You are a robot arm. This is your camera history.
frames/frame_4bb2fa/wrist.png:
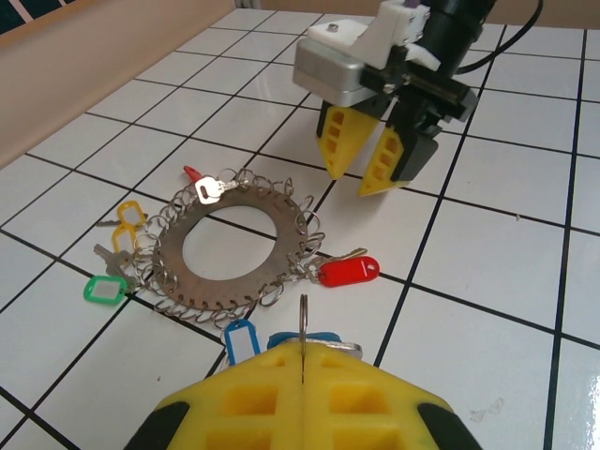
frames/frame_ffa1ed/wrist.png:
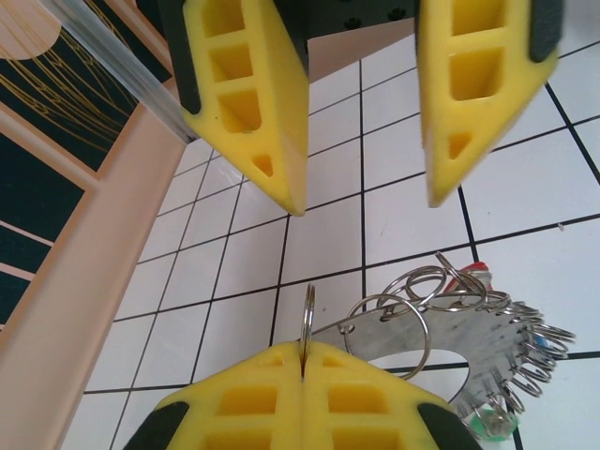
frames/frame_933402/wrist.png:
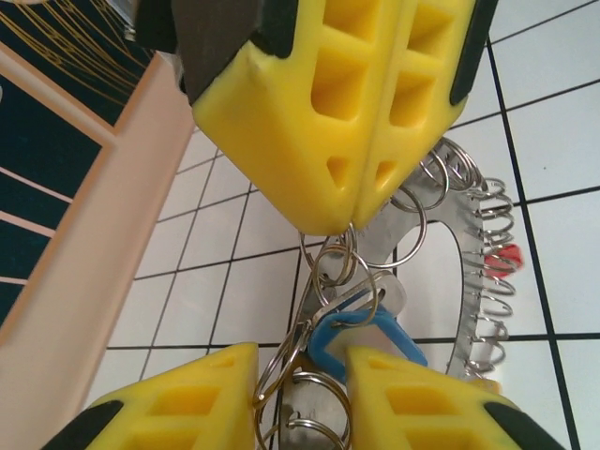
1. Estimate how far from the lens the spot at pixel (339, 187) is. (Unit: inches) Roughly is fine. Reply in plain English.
Measured from the camera, the spot at pixel (339, 187) is 3 in away.
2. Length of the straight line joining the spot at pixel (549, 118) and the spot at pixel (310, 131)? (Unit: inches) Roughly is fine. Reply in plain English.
From the spot at pixel (549, 118) to the spot at pixel (310, 131) it is 12 in.
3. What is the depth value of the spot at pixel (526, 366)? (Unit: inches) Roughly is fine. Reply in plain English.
As far as I can tell, the spot at pixel (526, 366) is 9 in from the camera.
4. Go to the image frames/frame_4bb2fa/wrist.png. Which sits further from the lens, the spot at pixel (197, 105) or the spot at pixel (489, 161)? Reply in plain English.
Out of the spot at pixel (489, 161) and the spot at pixel (197, 105), the one further from the camera is the spot at pixel (197, 105).
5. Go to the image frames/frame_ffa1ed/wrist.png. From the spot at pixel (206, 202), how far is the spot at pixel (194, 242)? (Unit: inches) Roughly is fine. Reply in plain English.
The distance from the spot at pixel (206, 202) to the spot at pixel (194, 242) is 3 in.
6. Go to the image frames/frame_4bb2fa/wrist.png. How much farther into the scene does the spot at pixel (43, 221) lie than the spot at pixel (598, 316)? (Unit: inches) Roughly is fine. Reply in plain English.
Relative to the camera, the spot at pixel (43, 221) is deeper than the spot at pixel (598, 316) by 5 in.
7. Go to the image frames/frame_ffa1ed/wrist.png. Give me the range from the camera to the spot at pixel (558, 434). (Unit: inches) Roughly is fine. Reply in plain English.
The image puts the spot at pixel (558, 434) at a depth of 9 in.
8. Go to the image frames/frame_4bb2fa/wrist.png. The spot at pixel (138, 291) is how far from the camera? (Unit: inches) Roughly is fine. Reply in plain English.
Looking through the camera, the spot at pixel (138, 291) is about 12 in away.
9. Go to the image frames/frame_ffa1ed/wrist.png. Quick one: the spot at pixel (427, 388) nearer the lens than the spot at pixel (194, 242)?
yes
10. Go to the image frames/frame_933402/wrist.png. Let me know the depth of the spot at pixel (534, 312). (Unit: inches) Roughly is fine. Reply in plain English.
The camera sees the spot at pixel (534, 312) at a depth of 9 in.
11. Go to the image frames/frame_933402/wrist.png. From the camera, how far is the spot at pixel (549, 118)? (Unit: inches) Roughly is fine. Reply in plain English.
Relative to the camera, the spot at pixel (549, 118) sits at a depth of 12 in.
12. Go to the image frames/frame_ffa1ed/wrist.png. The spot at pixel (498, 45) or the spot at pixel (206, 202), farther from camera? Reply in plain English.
Of the spot at pixel (498, 45) and the spot at pixel (206, 202), the camera is farther from the spot at pixel (206, 202).
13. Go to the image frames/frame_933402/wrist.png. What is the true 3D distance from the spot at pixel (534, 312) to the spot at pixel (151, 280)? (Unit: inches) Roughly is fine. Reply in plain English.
The spot at pixel (534, 312) and the spot at pixel (151, 280) are 18 in apart.
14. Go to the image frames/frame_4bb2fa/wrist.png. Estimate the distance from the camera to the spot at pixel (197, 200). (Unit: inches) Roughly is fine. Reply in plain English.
From the lens, the spot at pixel (197, 200) is about 15 in away.
